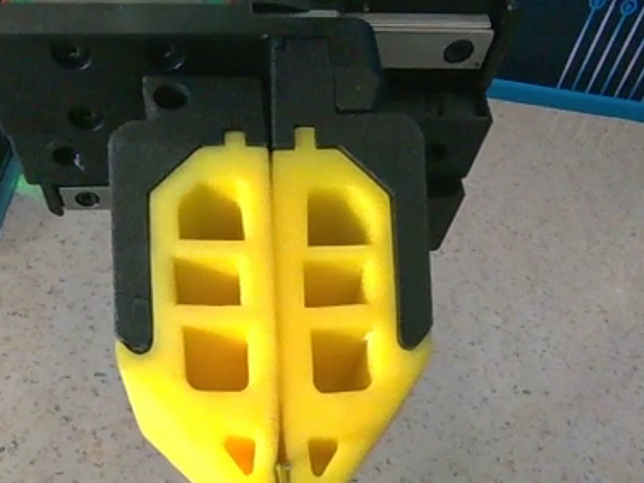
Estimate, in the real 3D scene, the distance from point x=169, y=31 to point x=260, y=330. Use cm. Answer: ~5.5 centimeters
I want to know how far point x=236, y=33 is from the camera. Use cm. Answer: I'd estimate 12.0 centimeters.
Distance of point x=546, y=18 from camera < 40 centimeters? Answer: No.
